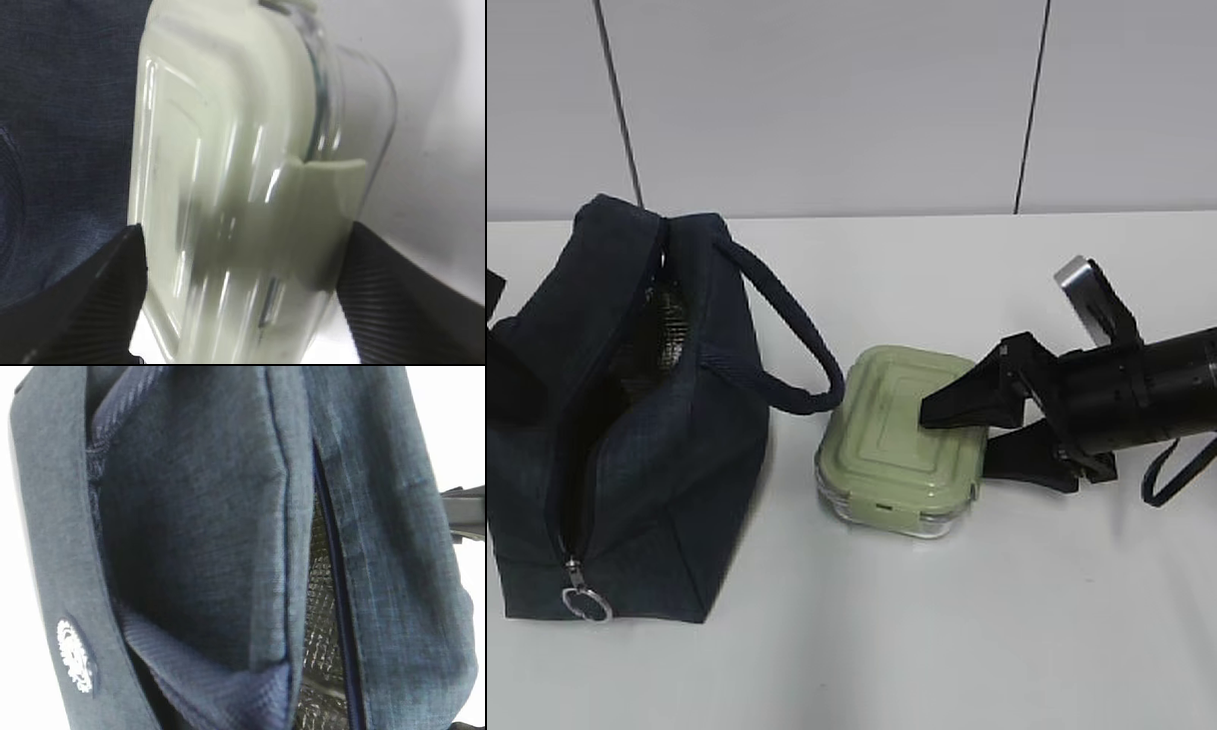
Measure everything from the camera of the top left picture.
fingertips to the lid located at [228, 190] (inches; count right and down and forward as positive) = (-0.1, -0.9, -0.2)
